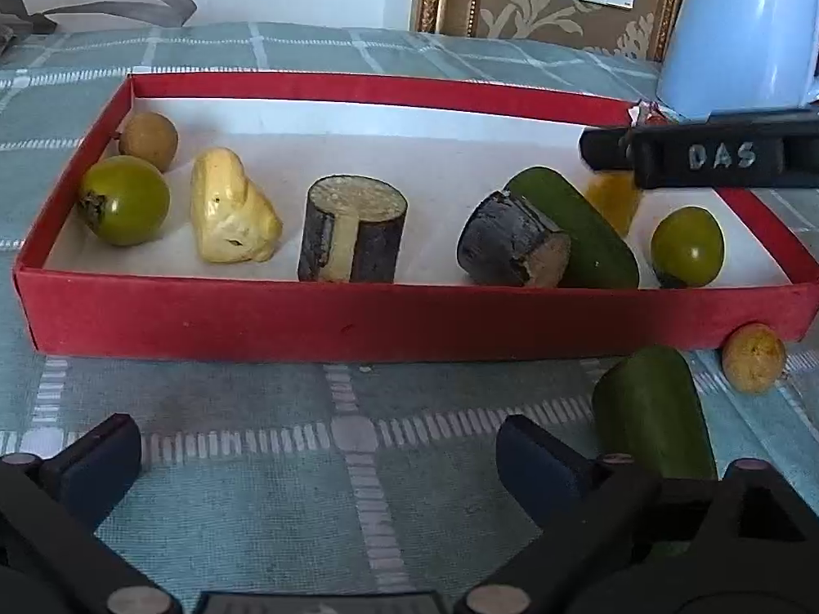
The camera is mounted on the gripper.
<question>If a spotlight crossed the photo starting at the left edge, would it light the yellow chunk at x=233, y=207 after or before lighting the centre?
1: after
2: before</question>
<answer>2</answer>
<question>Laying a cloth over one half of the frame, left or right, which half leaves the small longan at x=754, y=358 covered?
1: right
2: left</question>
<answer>1</answer>
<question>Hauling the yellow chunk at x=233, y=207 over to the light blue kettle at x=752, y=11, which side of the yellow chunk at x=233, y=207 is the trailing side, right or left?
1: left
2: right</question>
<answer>1</answer>
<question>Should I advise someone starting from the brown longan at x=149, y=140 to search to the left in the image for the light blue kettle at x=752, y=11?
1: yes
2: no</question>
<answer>2</answer>
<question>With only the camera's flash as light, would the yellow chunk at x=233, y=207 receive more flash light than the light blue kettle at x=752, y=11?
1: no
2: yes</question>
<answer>2</answer>
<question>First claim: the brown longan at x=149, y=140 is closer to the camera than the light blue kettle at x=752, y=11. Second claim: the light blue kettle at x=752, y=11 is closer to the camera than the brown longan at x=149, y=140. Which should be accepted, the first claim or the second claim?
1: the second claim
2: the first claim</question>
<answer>2</answer>
